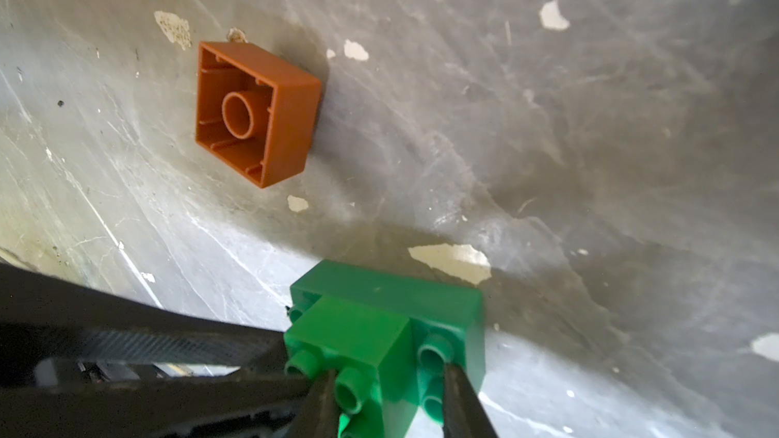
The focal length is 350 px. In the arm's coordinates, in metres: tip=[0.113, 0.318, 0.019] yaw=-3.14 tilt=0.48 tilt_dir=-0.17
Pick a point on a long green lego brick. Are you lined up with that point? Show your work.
Long green lego brick: pixel (444, 299)
Where the gripper would land: (385, 386)
Gap right in the picture ≈ 0.011 m
Gap up in the picture ≈ 0.021 m
Picture right, in the arm's axes = (cos(yaw), sin(yaw)) = (cos(-3.14), sin(-3.14)) = (-1.000, -0.002)
Picture up, in the arm's axes = (-sin(yaw), cos(yaw)) = (0.002, -1.000)
Move = gap right × picture right + gap up × picture up = 0.011 × (-1.000, -0.002) + 0.021 × (0.002, -1.000) = (-0.011, -0.021) m
Target = tip + move = (0.113, 0.318) + (-0.011, -0.021) = (0.102, 0.297) m
Distance to move = √((-0.011)² + (-0.021)²) = 0.024 m
Lined up (within 0.02 m)? 0.024 ≥ 0.02, so no
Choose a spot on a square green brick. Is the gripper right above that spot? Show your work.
Square green brick: pixel (347, 331)
Where the gripper would land: (385, 386)
Gap right in the picture ≈ -0.010 m
Gap up in the picture ≈ 0.016 m
Picture right, in the arm's axes = (cos(yaw), sin(yaw)) = (cos(-3.14), sin(-3.14)) = (-1.000, -0.002)
Picture up, in the arm's axes = (-sin(yaw), cos(yaw)) = (0.002, -1.000)
Move = gap right × picture right + gap up × picture up = -0.010 × (-1.000, -0.002) + 0.016 × (0.002, -1.000) = (0.010, -0.016) m
Target = tip + move = (0.113, 0.318) + (0.010, -0.016) = (0.123, 0.302) m
Distance to move = √(0.010² + (-0.016)²) = 0.019 m
Lined up (within 0.02 m)? 0.019 < 0.02, so yes
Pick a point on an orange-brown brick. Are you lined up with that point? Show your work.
Orange-brown brick: pixel (255, 112)
Where the gripper would land: (385, 386)
Gap right in the picture ≈ -0.046 m
Gap up in the picture ≈ 0.064 m
Picture right, in the arm's axes = (cos(yaw), sin(yaw)) = (cos(-3.14), sin(-3.14)) = (-1.000, -0.002)
Picture up, in the arm's axes = (-sin(yaw), cos(yaw)) = (0.002, -1.000)
Move = gap right × picture right + gap up × picture up = -0.046 × (-1.000, -0.002) + 0.064 × (0.002, -1.000) = (0.046, -0.064) m
Target = tip + move = (0.113, 0.318) + (0.046, -0.064) = (0.159, 0.254) m
Distance to move = √(0.046² + (-0.064)²) = 0.079 m
Lined up (within 0.02 m)? 0.079 ≥ 0.02, so no
